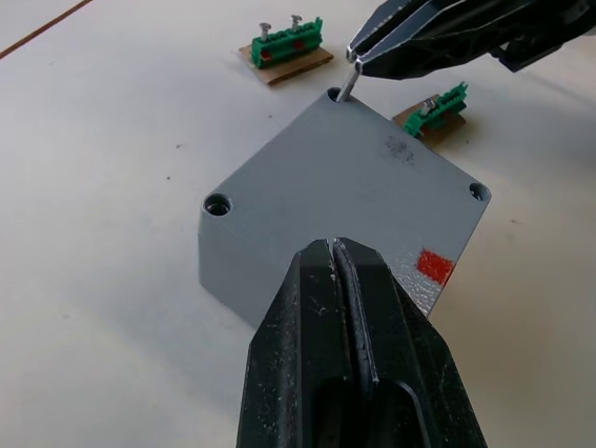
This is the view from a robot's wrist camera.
Q: Tell which is farther away: the surface at column 171, row 176 or the surface at column 101, row 288.
A) the surface at column 171, row 176
B) the surface at column 101, row 288
A: A
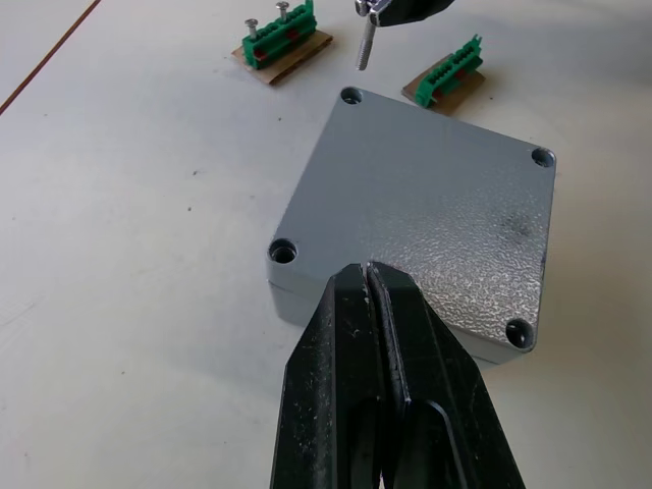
Q: Tell which is farther away: the flat grey square lid at column 427, row 203 or the surface at column 330, row 297.
A) the surface at column 330, row 297
B) the flat grey square lid at column 427, row 203
A: B
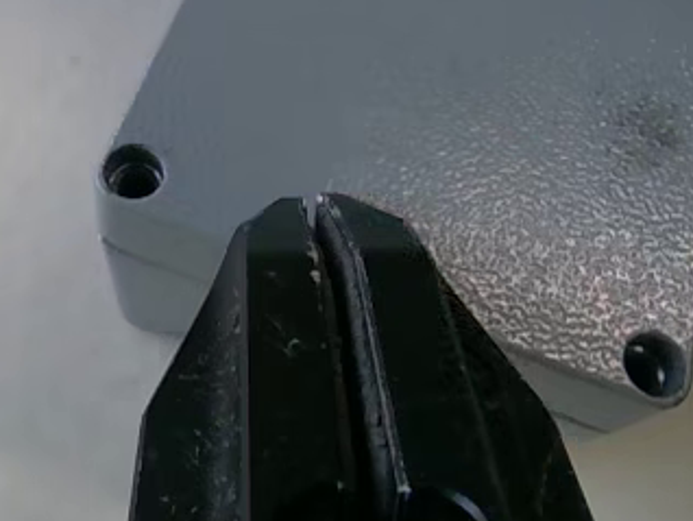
Q: Tell which is farther away: the surface at column 147, row 295 or the surface at column 397, row 495.
A) the surface at column 147, row 295
B) the surface at column 397, row 495
A: A
